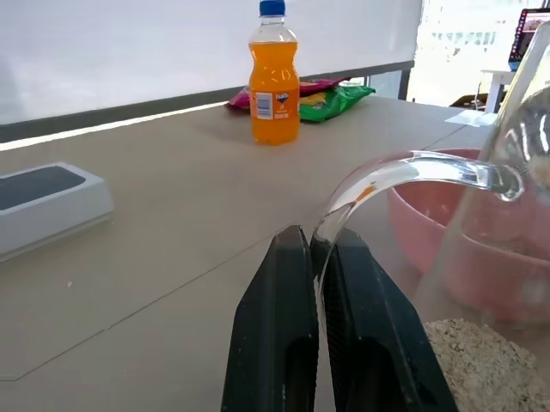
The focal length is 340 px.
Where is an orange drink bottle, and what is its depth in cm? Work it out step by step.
Location: (275, 75)
Endpoints: (252, 72), (296, 72)
Size in the image = 296 − 252 = 44 px
Real size ≈ 5.5 cm
Distance = focal length × real size ÷ size in the image = 340 × 5.5 ÷ 44 = 42.5 cm
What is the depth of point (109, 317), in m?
0.184
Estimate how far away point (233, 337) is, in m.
0.063
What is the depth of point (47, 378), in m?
0.151
